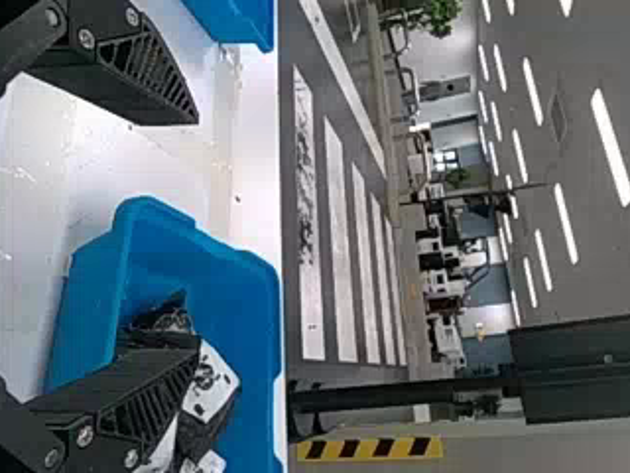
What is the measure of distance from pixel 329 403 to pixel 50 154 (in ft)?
4.99

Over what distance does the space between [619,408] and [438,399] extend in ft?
2.03

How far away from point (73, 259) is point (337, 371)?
3.12 m

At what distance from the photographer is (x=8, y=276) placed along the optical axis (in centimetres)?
29.5

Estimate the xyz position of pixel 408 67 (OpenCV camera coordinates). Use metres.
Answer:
(1.676, -3.010, 7.489)

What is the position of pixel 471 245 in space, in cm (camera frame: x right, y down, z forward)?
(322.2, 18.2, 854.9)

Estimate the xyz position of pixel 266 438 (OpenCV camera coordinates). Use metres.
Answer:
(-0.048, 0.204, 0.436)

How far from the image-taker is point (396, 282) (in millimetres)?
6446

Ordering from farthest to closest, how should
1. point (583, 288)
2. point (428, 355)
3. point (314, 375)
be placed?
point (428, 355), point (583, 288), point (314, 375)

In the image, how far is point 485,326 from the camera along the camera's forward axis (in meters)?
8.79

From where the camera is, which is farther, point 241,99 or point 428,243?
point 428,243

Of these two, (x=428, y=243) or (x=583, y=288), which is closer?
(x=583, y=288)

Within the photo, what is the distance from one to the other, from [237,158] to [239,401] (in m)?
0.33

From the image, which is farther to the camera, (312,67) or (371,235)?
(371,235)

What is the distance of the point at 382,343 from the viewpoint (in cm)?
484.5

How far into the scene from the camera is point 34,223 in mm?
317

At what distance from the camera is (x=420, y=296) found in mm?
7527

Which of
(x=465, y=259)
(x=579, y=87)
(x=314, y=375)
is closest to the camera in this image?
(x=314, y=375)

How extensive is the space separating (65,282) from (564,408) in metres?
1.64

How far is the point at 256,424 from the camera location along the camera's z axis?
0.44 meters

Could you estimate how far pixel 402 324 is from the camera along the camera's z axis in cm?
646.8

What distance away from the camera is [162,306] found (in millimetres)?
399

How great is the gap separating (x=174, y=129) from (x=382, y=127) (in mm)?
6952
